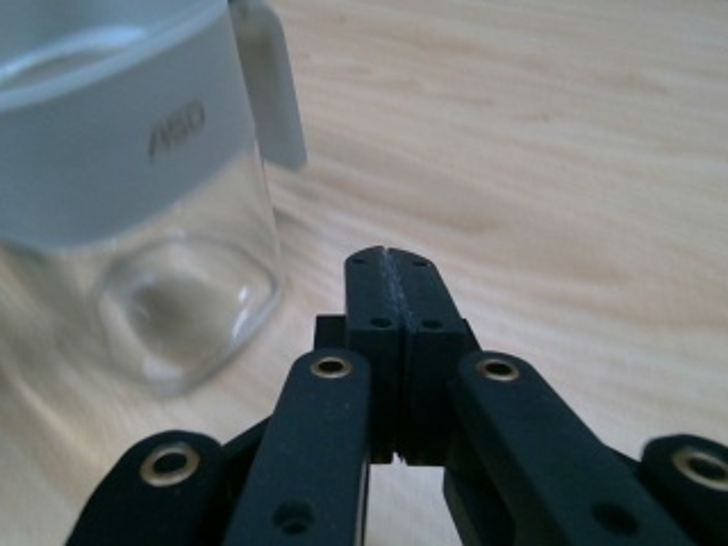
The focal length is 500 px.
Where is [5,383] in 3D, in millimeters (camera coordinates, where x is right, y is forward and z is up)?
(-129, 172, -40)

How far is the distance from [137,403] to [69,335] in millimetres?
47

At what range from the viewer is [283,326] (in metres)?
0.19

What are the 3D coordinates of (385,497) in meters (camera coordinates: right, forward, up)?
(0.006, 0.145, -0.066)

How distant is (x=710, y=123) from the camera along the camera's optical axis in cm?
27.6

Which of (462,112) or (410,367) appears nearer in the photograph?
(410,367)

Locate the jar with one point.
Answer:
(108, 171)

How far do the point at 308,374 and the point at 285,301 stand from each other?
0.13 meters

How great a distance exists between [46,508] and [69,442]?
0.067 feet

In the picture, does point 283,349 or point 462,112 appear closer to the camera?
point 283,349

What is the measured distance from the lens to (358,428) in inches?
2.38

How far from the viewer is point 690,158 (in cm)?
25.4

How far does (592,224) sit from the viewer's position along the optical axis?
222 mm

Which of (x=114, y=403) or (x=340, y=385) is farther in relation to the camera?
(x=114, y=403)

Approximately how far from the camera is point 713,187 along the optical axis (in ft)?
0.78

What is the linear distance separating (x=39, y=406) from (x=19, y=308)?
0.05m

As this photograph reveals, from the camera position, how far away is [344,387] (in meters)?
0.07

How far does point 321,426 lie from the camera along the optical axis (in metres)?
0.06
